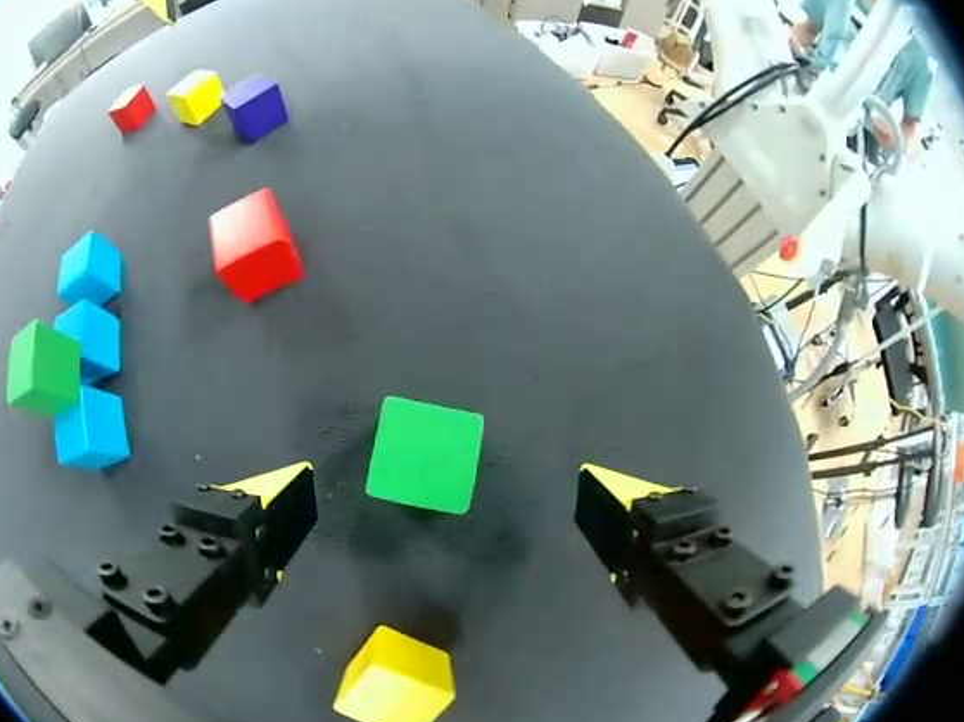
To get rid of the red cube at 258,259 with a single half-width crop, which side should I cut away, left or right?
Left.
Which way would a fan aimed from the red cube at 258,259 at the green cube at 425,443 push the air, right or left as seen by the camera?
Right.
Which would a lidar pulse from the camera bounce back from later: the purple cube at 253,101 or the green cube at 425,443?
The purple cube.
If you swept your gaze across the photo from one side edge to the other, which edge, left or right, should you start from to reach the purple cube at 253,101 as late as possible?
Right.
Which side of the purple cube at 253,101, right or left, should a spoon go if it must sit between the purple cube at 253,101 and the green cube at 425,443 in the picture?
Right.
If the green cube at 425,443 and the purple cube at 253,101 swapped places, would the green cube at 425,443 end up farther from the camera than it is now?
Yes.
